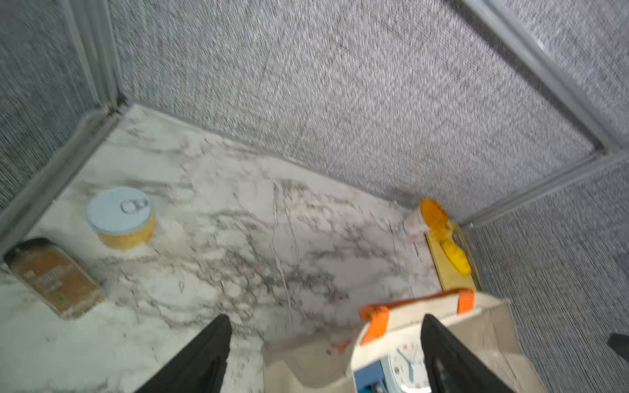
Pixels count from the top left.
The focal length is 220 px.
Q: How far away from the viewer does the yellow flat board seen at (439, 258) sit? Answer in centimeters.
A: Close to 73.3 centimeters.
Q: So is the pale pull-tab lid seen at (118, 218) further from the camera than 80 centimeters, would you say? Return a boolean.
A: false
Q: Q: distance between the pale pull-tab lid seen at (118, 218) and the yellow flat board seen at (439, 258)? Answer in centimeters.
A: The distance is about 81.6 centimeters.
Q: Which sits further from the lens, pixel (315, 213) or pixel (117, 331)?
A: Pixel (315, 213) is further away.
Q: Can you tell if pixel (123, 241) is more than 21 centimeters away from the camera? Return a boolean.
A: true
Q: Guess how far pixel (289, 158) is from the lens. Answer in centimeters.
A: 63.0 centimeters.
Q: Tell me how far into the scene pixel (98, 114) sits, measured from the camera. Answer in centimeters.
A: It's about 46.6 centimeters away.
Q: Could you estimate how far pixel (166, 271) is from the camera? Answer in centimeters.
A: The camera is 36.5 centimeters from pixel (166, 271).
